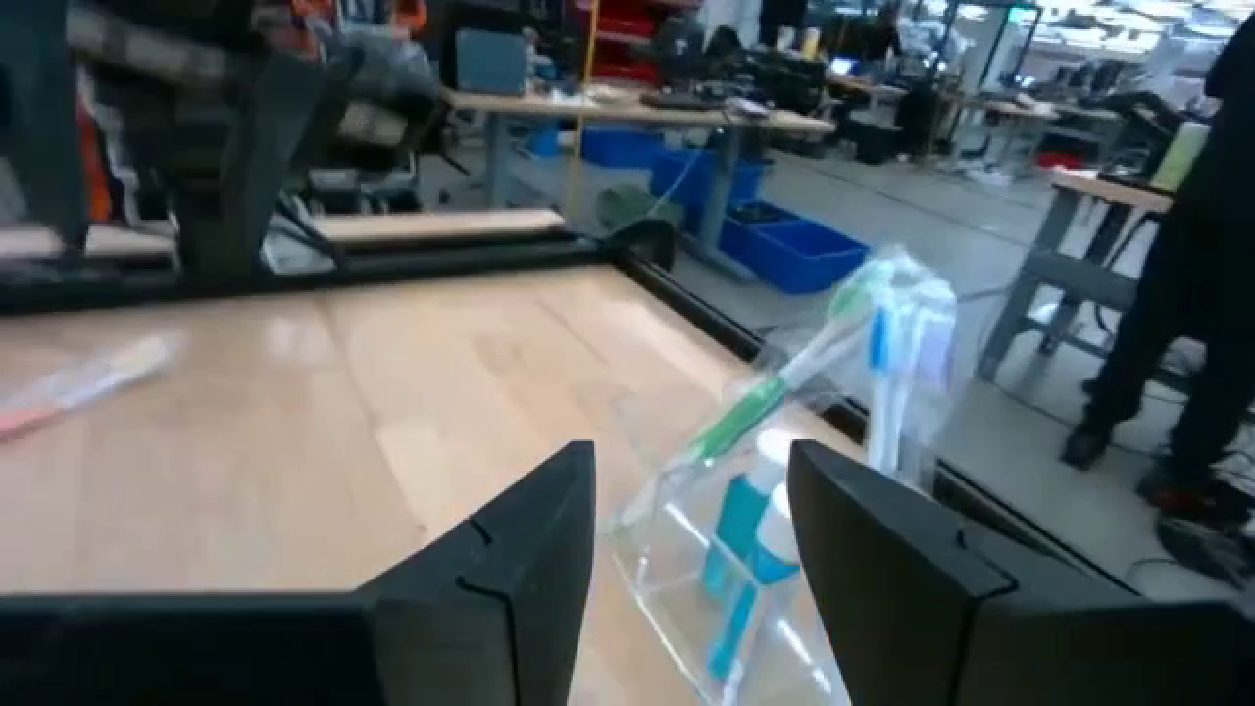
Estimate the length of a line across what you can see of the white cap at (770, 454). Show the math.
Real size ≈ 2.7 cm
Opposite edges: (758, 489), (780, 430)
Size in the image = √((780 - 758)² + (489 - 430)²) = 63 px
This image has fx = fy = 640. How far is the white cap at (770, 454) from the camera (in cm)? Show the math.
Distance from the camera = focal length · real size / size in the image = 640 · 2.7 / 63 = 27.4 cm
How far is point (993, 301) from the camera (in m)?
3.299
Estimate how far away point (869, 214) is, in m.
4.282
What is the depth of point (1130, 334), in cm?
198.2
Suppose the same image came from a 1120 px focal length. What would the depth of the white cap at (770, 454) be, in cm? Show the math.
Distance from the camera = focal length · real size / size in the image = 1120 · 2.7 / 63 = 48.0 cm
